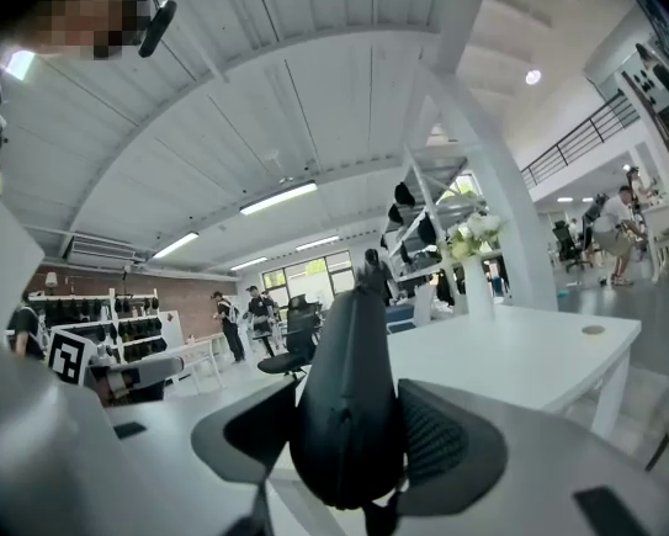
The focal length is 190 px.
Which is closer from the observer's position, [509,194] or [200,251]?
[509,194]

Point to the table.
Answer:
[531,354]

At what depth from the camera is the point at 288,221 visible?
4.298 metres

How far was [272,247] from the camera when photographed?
478.2 cm

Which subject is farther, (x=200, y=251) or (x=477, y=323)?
(x=200, y=251)

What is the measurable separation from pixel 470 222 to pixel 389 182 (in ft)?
11.503

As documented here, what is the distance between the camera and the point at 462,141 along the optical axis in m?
1.131

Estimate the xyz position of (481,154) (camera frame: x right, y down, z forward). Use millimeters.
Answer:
(1010, -836, 996)

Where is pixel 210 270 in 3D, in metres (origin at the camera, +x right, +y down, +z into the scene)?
(-3.594, 0.011, 4.890)

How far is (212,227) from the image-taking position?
313.2 centimetres

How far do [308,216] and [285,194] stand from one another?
5.685 ft

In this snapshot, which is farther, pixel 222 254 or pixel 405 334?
pixel 222 254

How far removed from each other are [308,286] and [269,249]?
1.443 m

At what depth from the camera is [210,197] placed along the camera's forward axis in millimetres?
2682

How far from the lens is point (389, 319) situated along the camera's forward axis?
76.83 inches

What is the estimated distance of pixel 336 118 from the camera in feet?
6.342

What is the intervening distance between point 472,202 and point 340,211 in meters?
3.536

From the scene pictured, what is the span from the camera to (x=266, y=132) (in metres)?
1.896
